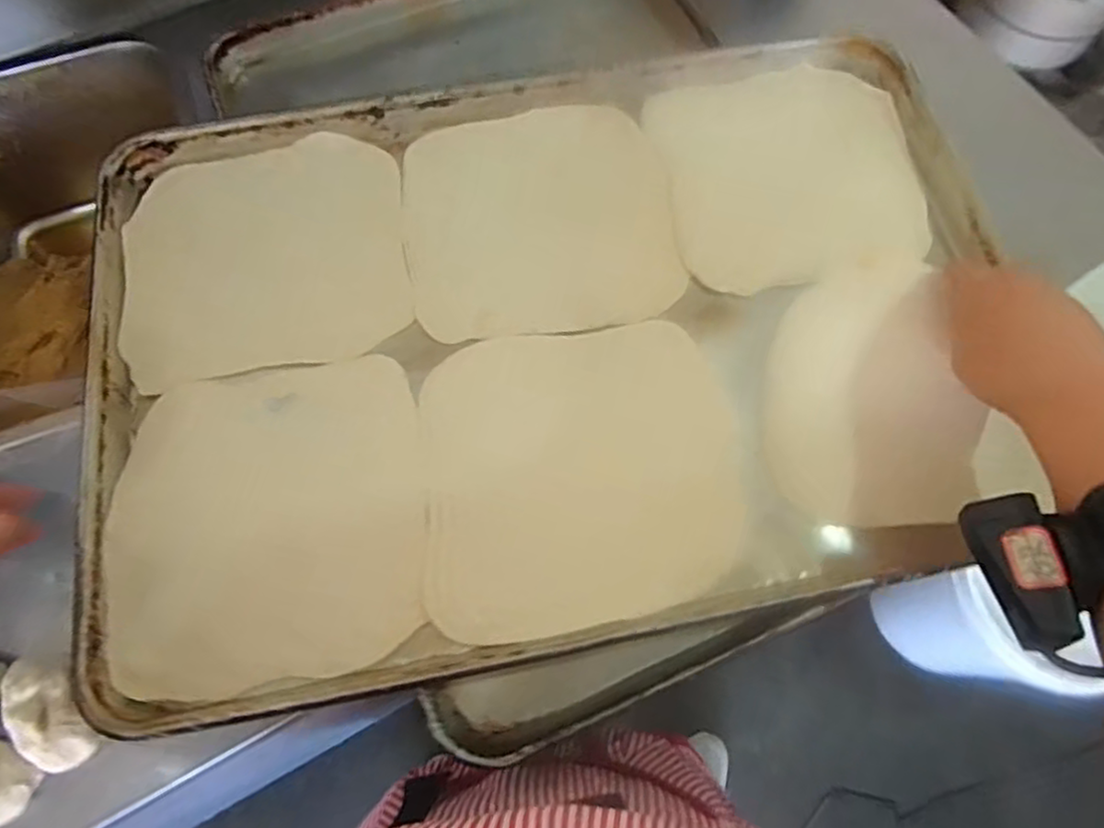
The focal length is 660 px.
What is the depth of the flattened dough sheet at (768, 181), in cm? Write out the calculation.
Edge pixels: (672, 204), (910, 154)
Physical span ~ 17.9 cm
Apparent span = sqrt((910 - 672)**2 + (204 - 154)**2) = 243 px
Distance = focal length * physical span / apparent span = 660 * 17.9 / 243 = 48.6 cm
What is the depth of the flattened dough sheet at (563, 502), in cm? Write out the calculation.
Edge pixels: (428, 485), (746, 487)
Physical span ~ 19.9 cm
Apparent span = sqrt((746 - 428)**2 + (487 - 485)**2) = 318 px
Distance = focal length * physical span / apparent span = 660 * 19.9 / 318 = 41.3 cm
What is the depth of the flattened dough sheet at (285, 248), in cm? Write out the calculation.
Edge pixels: (123, 286), (401, 233)
Physical span ~ 19.9 cm
Apparent span = sqrt((401 - 123)**2 + (286 - 233)**2) = 283 px
Distance = focal length * physical span / apparent span = 660 * 19.9 / 283 = 46.4 cm
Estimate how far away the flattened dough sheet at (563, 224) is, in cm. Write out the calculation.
Edge pixels: (403, 227), (674, 229)
Physical span ~ 19.5 cm
Apparent span = sqrt((674 - 403)**2 + (229 - 227)**2) = 271 px
Distance = focal length * physical span / apparent span = 660 * 19.5 / 271 = 47.5 cm
